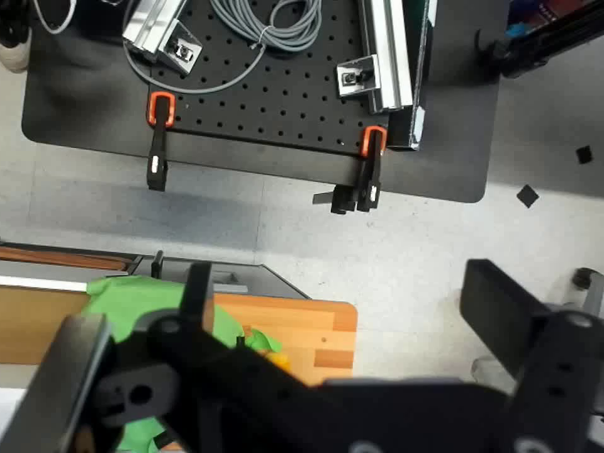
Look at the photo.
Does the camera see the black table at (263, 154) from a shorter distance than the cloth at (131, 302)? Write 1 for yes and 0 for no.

1

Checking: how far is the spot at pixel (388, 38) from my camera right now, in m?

0.573 metres

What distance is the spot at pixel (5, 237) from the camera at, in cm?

115.9 centimetres

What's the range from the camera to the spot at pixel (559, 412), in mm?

84 millimetres

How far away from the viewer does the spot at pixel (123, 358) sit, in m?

0.108 metres

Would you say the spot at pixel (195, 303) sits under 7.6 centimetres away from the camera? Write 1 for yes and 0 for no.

0

